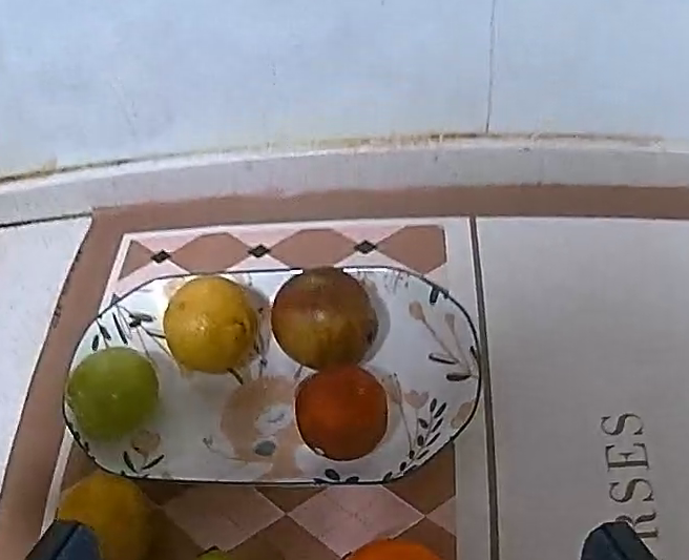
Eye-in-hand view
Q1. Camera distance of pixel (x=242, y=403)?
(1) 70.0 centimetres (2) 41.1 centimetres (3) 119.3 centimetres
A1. 2

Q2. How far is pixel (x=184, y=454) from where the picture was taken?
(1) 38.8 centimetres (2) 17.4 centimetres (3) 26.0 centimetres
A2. 1

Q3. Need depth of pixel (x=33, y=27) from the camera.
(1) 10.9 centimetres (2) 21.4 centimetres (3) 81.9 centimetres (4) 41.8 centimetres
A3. 4

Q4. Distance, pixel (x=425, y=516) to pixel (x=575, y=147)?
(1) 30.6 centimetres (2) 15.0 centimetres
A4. 1

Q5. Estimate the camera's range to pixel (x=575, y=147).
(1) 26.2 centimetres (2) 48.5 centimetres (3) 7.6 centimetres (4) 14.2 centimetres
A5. 2

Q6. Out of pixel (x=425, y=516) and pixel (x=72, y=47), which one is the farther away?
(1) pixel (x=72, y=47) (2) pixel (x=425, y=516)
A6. 1

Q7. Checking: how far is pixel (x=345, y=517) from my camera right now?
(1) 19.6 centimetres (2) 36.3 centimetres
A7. 2

